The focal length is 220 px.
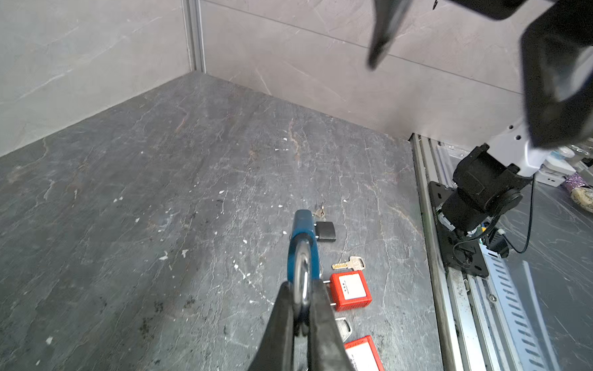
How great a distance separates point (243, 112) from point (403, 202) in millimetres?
439

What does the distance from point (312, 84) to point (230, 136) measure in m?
0.327

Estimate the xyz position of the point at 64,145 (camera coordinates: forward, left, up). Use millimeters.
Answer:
(408, 413, 68)

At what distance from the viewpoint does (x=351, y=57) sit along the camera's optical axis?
607mm

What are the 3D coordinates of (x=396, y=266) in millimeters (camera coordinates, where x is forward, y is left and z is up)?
(356, -157, -117)

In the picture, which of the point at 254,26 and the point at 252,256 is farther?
the point at 254,26

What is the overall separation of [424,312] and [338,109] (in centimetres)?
55.5

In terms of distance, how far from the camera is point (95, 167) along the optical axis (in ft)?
1.274

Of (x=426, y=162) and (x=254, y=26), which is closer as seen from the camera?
(x=426, y=162)

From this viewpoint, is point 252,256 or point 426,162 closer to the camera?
point 252,256

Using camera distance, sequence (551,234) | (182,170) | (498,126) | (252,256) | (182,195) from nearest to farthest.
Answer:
1. (252,256)
2. (182,195)
3. (182,170)
4. (551,234)
5. (498,126)

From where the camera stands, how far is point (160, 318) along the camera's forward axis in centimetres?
26.5

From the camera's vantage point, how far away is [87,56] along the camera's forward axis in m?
0.452

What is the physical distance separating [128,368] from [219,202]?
8.12 inches

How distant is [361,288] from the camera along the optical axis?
303mm

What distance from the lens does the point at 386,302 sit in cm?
31.7

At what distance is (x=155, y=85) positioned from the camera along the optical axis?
23.96 inches

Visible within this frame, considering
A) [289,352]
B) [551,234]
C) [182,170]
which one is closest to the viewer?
[289,352]

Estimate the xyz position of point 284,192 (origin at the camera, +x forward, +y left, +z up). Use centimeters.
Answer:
(42.4, 2.2, -1.0)

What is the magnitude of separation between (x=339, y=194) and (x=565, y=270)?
0.421 meters

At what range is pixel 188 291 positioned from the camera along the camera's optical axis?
287mm

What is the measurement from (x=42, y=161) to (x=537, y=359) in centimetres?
77.3

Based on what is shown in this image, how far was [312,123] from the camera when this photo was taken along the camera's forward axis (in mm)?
613
